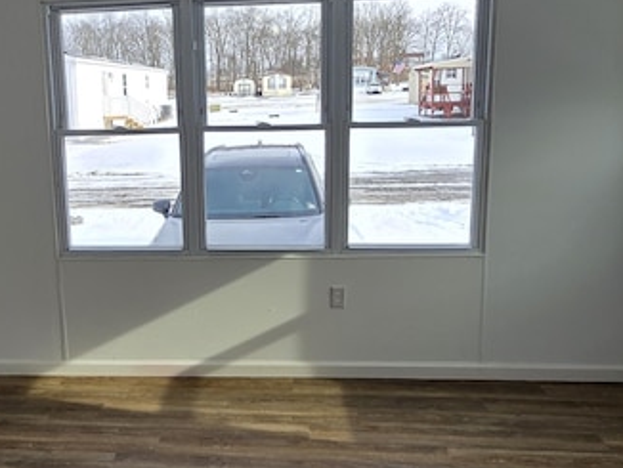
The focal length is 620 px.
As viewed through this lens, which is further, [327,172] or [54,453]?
[327,172]

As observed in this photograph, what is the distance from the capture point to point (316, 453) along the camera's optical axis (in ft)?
9.75

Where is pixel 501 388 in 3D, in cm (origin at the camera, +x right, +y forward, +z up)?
(103, 371, -86)

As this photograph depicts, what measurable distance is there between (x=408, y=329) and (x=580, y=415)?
3.05ft

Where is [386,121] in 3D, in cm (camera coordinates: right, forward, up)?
(40, 345, 62)

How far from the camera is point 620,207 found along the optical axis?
3.58 meters

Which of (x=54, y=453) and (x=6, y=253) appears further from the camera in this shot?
(x=6, y=253)

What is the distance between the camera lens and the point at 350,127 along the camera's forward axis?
345 centimetres

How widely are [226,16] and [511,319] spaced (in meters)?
2.33

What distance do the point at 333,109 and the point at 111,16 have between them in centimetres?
135

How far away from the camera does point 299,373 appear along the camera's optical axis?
3.71 meters

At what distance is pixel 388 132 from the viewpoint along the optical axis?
3.48 meters

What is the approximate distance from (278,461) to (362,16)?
90.8 inches

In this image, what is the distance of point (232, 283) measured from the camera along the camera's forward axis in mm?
3567

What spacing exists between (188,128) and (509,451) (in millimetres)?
2272

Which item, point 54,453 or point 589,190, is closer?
point 54,453

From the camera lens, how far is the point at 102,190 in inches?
137

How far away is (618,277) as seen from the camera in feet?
12.0

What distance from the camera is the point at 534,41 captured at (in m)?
3.37

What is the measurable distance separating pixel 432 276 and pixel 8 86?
262 cm

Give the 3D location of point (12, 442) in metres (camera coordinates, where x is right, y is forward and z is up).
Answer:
(-1.49, 2.93, -1.04)
